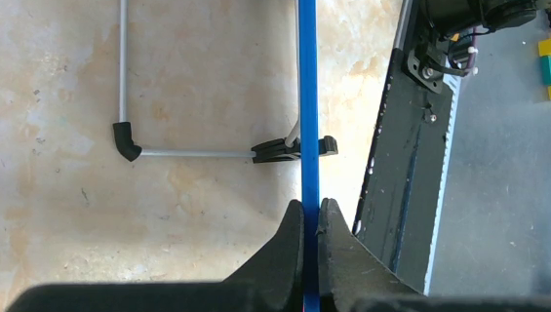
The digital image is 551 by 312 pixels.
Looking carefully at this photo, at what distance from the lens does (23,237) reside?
0.805ft

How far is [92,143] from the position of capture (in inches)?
10.68

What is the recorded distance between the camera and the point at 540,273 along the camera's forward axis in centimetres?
63.7

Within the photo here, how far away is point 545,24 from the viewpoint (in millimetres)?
755

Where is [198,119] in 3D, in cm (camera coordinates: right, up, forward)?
(-5.6, 2.7, 31.5)

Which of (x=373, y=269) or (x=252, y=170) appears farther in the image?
(x=252, y=170)

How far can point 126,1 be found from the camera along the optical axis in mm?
291

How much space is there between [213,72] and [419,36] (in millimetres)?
276

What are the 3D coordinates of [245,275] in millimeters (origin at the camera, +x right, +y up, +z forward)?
(-6, -24, 85)

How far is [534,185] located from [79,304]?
0.76 meters

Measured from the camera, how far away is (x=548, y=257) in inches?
26.00

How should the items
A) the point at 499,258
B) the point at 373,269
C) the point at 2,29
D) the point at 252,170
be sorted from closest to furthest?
the point at 373,269 < the point at 2,29 < the point at 252,170 < the point at 499,258

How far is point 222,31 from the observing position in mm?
335

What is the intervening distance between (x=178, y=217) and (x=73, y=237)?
66 millimetres

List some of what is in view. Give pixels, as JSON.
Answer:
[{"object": "thin wire stand", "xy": [125, 48]}]

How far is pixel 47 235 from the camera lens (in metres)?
0.25

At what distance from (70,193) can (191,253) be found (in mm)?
88

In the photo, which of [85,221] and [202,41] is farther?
[202,41]
